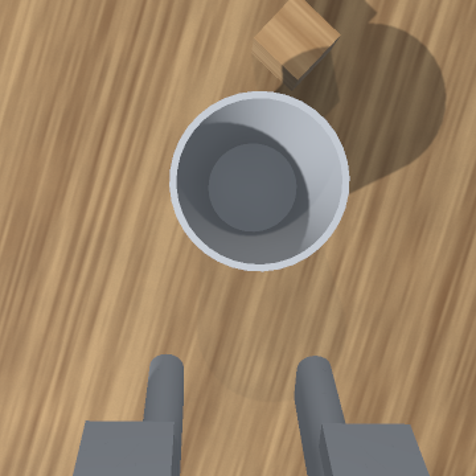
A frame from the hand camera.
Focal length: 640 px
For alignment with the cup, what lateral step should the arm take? 1.9 cm right, approximately.
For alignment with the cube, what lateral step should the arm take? 3.4 cm right, approximately.
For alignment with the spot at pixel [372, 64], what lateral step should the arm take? 8.0 cm right, approximately.
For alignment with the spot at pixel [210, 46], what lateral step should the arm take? 0.7 cm left, approximately.
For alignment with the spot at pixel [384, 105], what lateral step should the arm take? 8.6 cm right, approximately.
